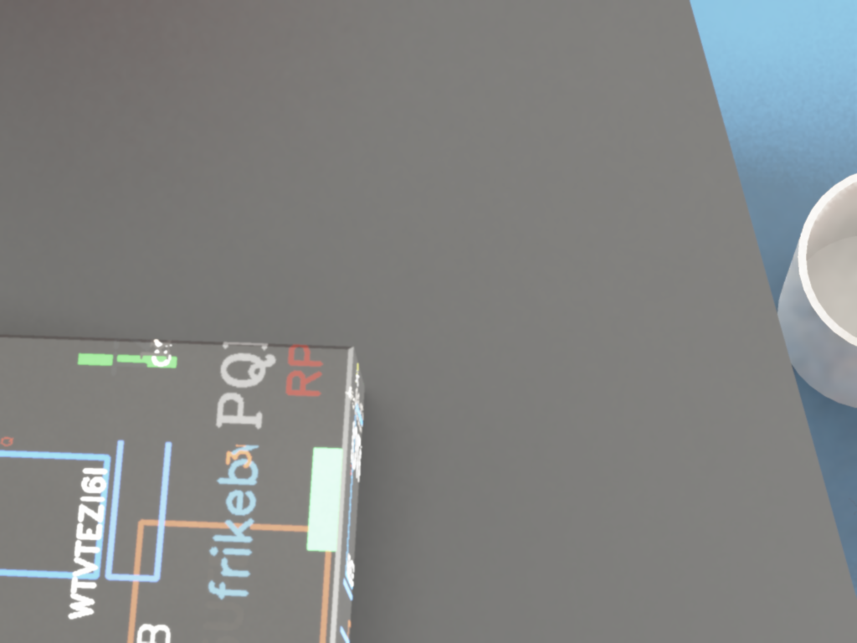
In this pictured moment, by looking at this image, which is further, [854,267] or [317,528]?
[854,267]

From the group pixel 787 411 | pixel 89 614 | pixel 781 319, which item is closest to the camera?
pixel 89 614

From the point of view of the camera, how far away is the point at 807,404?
92.1 centimetres

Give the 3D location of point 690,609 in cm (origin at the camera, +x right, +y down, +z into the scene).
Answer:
(4.8, 5.3, 40.3)

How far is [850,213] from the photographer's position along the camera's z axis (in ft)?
2.97

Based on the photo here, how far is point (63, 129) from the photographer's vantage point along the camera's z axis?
43.8 cm

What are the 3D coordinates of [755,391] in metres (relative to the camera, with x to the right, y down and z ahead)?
(0.062, 0.013, 0.415)

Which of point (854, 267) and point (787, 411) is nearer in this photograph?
point (787, 411)

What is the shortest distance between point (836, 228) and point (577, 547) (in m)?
0.54

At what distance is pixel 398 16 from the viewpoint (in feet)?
1.45

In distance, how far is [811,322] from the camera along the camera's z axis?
867mm

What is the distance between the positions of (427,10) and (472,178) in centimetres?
3.8

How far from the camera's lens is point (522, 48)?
438 mm

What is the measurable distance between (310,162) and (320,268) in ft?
0.07

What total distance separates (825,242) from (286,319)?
0.55 m

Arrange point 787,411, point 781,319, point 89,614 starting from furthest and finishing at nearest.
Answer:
point 781,319 → point 787,411 → point 89,614

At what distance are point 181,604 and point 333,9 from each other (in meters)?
0.13

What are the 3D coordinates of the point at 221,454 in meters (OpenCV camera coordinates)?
(-0.037, 0.023, 0.387)

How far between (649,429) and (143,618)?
102 mm

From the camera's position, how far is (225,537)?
1.254 ft

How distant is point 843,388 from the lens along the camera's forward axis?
2.959 feet

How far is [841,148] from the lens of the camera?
3.132 feet

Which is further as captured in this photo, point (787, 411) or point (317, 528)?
point (787, 411)
